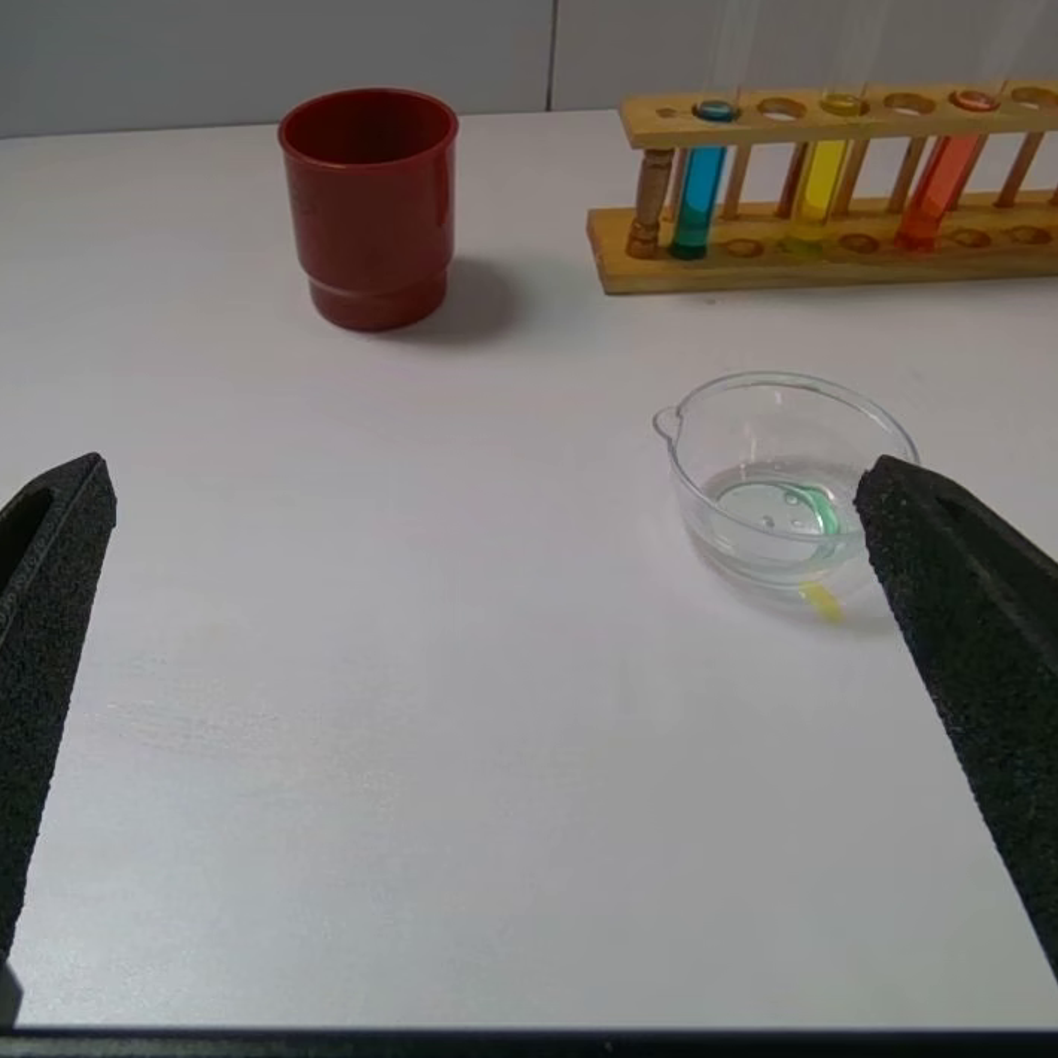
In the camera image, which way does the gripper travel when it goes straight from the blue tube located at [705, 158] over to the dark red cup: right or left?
Left.
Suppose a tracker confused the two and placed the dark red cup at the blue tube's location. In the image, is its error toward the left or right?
Right.
